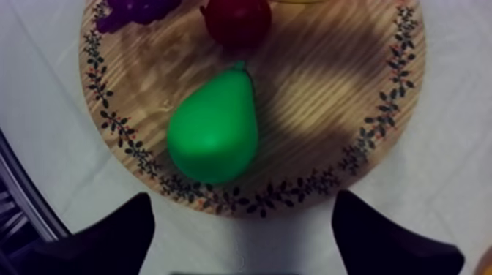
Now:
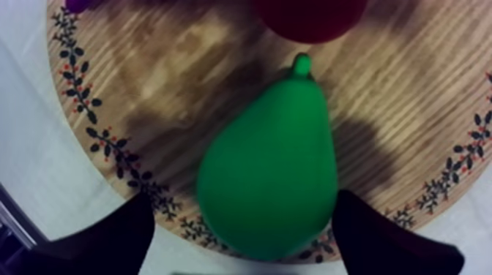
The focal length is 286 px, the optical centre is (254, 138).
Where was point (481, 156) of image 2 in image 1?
[393, 126]
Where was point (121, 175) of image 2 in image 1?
[121, 145]
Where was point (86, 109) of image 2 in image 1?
[101, 98]
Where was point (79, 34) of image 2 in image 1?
[101, 48]
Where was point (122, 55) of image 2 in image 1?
[129, 63]
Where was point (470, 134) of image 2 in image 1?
[378, 107]
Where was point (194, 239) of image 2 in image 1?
[168, 194]
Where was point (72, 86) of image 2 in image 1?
[94, 82]
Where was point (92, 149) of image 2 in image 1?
[103, 126]
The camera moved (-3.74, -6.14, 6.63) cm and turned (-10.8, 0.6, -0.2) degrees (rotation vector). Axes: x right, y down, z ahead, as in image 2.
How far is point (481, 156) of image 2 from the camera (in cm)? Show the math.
In image 1: (393, 126)
Lens distortion: too large to triangulate
Depth ≈ 14.3 cm
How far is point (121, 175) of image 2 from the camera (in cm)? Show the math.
In image 1: (121, 145)
Lens distortion: too large to triangulate
Depth ≈ 16.5 cm
